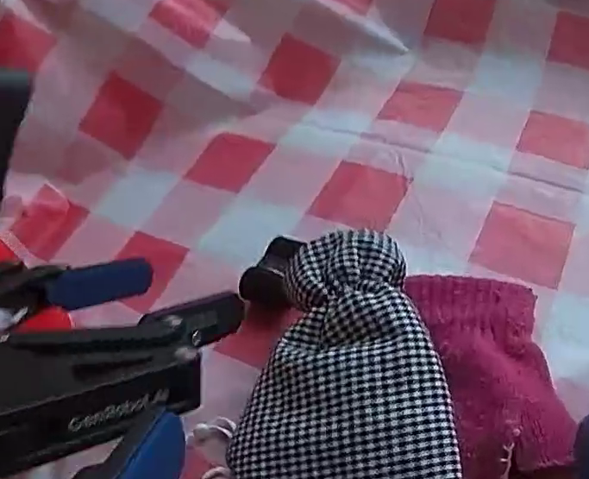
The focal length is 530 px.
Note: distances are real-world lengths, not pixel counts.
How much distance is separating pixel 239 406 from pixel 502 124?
271mm

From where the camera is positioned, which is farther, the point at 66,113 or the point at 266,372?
the point at 66,113

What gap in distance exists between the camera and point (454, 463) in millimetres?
195

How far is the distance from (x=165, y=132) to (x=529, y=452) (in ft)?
1.130

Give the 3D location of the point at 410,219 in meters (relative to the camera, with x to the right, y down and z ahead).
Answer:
(0.073, -0.013, 0.330)

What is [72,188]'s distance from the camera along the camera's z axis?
1.314 feet

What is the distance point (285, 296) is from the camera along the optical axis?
0.959 feet

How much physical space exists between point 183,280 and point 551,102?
302 millimetres

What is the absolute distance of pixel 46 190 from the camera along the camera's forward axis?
389 mm

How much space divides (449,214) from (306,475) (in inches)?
7.46

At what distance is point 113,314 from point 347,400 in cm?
18.1

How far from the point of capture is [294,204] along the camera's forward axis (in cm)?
35.9

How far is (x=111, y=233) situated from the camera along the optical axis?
14.82 inches

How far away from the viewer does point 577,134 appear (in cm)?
34.3

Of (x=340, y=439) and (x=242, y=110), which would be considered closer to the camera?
(x=340, y=439)

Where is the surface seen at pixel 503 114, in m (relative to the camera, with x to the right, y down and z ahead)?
(0.155, -0.097, 0.372)

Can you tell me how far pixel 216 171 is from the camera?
0.393 m

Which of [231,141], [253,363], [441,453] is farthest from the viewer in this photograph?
[231,141]

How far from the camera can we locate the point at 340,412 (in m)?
0.218

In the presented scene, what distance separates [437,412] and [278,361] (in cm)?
8.0

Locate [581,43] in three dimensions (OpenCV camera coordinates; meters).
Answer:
(0.230, -0.167, 0.370)

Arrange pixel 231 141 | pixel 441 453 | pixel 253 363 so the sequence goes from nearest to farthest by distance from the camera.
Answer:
pixel 441 453 < pixel 253 363 < pixel 231 141

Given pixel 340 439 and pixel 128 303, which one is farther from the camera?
pixel 128 303
